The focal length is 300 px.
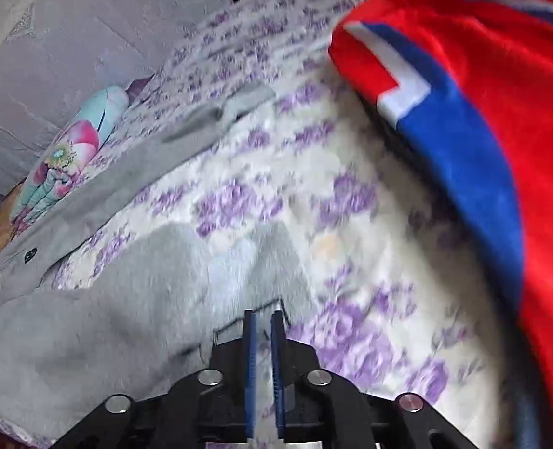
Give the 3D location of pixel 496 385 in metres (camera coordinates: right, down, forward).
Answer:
(0.086, 0.059, 0.077)

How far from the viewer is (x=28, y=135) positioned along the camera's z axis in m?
0.873

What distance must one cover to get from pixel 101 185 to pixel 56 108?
716 millimetres

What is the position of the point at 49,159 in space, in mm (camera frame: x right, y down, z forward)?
(-573, -180, 583)

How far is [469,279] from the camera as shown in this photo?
0.357 feet

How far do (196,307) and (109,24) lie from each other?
3.260 feet

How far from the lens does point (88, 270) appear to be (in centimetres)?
29.6

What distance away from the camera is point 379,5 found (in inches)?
10.60

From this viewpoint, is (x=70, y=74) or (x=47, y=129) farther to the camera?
(x=47, y=129)

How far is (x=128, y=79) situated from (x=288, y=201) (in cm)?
95.2

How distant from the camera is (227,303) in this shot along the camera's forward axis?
159 mm

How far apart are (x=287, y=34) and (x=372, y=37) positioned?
0.368 m

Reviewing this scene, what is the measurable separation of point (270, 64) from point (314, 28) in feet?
0.501

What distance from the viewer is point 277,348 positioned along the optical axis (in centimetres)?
9.2

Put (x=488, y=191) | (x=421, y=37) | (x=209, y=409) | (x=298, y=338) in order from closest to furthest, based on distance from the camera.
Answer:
(x=209, y=409) → (x=488, y=191) → (x=298, y=338) → (x=421, y=37)

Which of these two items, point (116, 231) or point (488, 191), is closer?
point (488, 191)

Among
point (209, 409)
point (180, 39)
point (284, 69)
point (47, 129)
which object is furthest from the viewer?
point (47, 129)

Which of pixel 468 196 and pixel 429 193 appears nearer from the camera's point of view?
pixel 468 196

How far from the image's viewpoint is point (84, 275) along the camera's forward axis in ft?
0.959

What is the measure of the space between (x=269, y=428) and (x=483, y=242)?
0.393ft

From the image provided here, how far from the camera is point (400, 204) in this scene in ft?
0.502

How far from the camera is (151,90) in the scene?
78.5 cm

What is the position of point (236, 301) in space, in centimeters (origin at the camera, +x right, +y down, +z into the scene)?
(-2.2, 4.3, 15.9)
